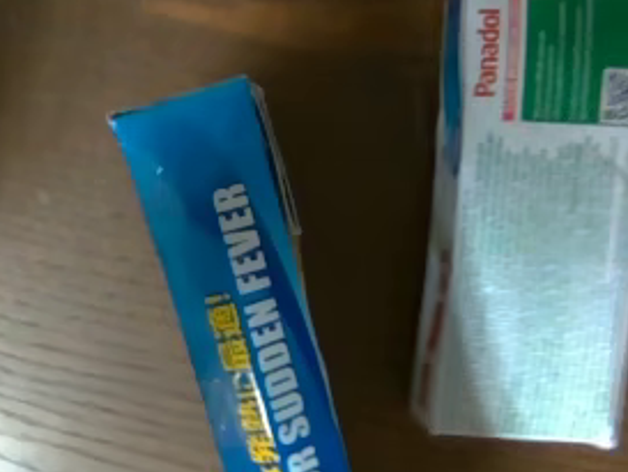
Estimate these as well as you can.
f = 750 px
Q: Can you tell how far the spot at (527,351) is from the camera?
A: 20.7 cm
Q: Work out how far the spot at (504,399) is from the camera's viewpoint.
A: 20.8 cm
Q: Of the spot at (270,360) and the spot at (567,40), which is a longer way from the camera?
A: The spot at (567,40)
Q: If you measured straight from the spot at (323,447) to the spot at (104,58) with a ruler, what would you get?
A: 14.6 cm
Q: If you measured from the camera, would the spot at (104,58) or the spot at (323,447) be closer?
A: The spot at (323,447)
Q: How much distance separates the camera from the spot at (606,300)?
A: 20.7 cm
